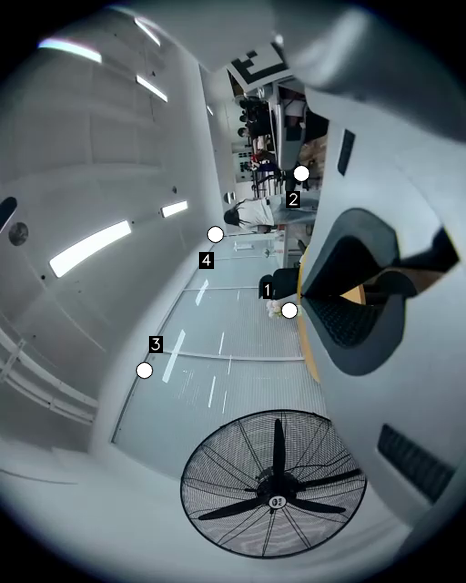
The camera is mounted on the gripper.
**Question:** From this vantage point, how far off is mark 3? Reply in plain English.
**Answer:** Looks like 122 cm.

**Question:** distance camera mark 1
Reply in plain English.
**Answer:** The depth is 89 cm.

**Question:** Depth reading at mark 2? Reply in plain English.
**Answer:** Maybe 213 cm.

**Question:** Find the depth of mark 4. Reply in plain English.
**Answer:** It's about 495 cm away.

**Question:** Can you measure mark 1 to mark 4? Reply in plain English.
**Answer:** ~478 cm

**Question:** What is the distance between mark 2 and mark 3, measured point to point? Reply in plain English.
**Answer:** Close to 413 cm.

